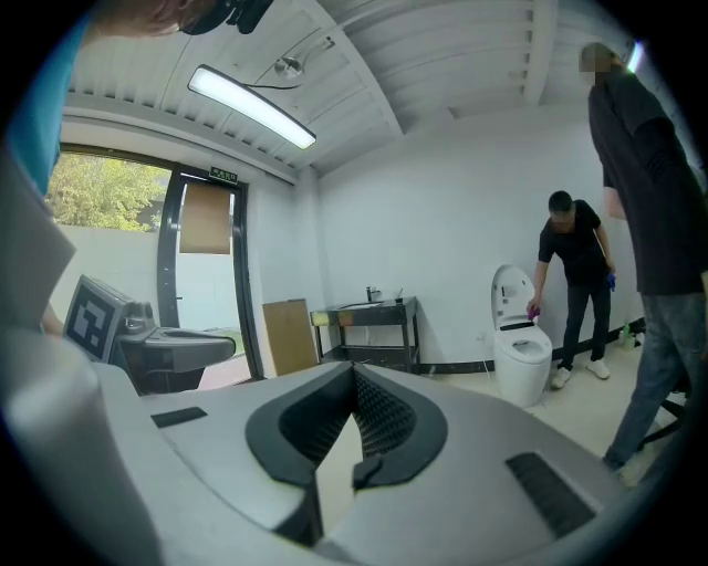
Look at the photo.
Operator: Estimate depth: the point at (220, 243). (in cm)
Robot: 167 cm
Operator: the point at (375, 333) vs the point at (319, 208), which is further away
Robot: the point at (319, 208)
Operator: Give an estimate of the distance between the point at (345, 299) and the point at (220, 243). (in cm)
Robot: 169 cm
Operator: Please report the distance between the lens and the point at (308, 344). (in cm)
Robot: 209 cm
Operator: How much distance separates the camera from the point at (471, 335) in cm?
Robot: 139 cm
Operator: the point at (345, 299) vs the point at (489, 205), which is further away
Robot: the point at (345, 299)
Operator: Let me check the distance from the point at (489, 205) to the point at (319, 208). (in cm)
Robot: 209 cm
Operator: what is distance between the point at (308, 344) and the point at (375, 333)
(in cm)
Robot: 91 cm
